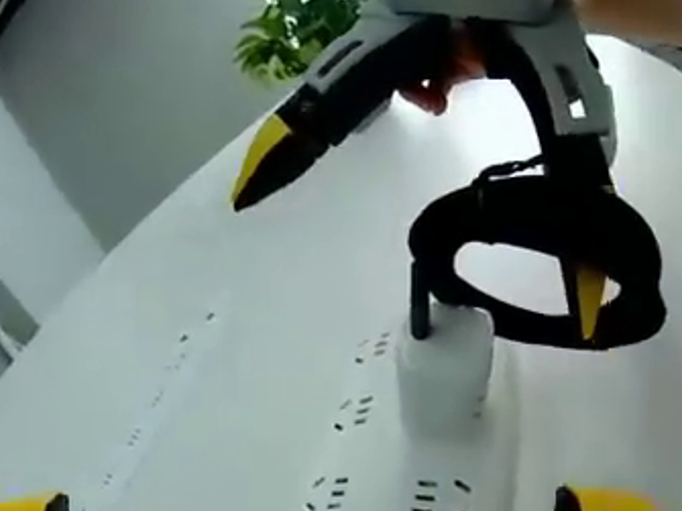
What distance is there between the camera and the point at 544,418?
7.24 inches

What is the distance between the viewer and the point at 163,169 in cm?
271.6

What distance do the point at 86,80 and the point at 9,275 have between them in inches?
54.15

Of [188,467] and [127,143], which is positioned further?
[127,143]

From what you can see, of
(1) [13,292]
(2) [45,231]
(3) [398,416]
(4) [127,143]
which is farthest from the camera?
(4) [127,143]

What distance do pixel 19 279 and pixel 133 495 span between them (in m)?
2.470

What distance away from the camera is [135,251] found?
2.558 ft

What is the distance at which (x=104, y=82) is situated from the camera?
7.727 feet

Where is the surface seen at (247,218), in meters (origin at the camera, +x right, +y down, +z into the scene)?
(-0.133, -0.053, 0.609)

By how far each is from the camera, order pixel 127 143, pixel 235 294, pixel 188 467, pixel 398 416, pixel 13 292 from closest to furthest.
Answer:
pixel 398 416 < pixel 188 467 < pixel 235 294 < pixel 13 292 < pixel 127 143

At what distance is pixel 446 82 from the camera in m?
0.203

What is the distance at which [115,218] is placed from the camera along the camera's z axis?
3.028 m

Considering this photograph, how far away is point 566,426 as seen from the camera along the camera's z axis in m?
0.174

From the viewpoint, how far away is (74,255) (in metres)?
2.431

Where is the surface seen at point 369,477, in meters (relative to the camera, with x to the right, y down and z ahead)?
(0.013, 0.090, 0.161)

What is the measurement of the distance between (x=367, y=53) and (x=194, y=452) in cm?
26.6

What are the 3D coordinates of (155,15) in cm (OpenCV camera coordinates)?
(-102.6, -142.9, 206.6)

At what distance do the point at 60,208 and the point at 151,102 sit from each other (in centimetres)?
91.1

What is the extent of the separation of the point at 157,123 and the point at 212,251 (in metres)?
2.333

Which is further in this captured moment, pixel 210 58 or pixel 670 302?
pixel 210 58

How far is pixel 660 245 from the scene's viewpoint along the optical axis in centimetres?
23.4

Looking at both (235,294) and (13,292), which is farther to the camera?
(13,292)

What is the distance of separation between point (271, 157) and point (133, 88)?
2716mm
